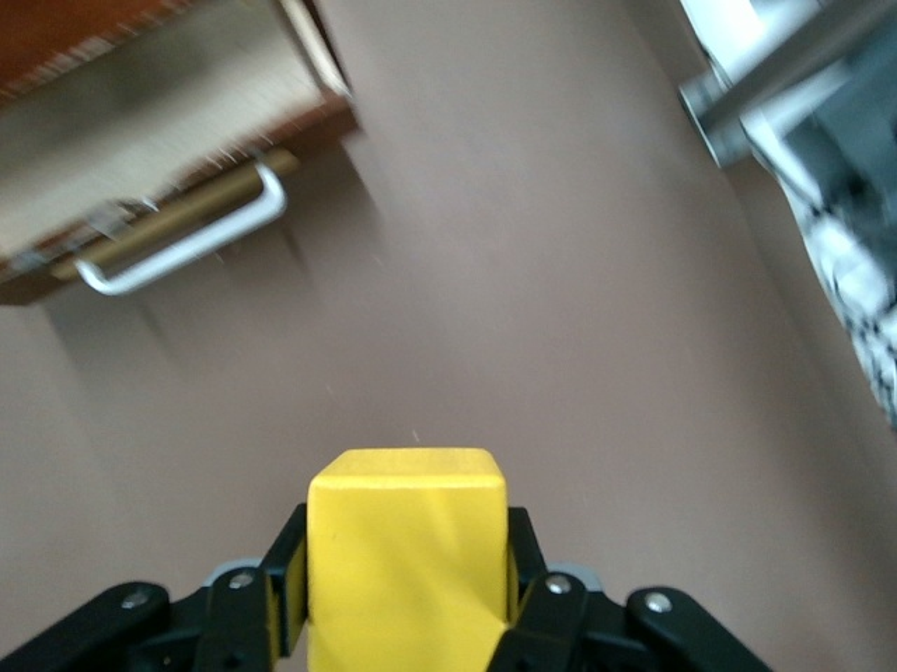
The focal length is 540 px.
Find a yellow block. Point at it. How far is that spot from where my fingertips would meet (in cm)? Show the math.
Where the fingertips would meet: at (416, 535), depth ≈ 16.4 cm
Yellow block: at (407, 521), depth ≈ 13.4 cm
Forward = object depth - fingertip depth = 13.4 - 16.4 = -3.0 cm
Right of the fingertips ≈ 0.0 cm
Down from the fingertips ≈ -1.4 cm
Straight-line distance = √(forward² + right² + down²) = √((-3.0)² + 0.0² + (-1.4)²) = 3.3 cm
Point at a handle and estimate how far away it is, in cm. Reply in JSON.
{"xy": [269, 206], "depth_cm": 43.2}
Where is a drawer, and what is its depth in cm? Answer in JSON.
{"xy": [129, 154], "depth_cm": 43.9}
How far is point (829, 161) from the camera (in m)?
0.493
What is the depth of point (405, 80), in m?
0.567
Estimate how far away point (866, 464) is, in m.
0.573
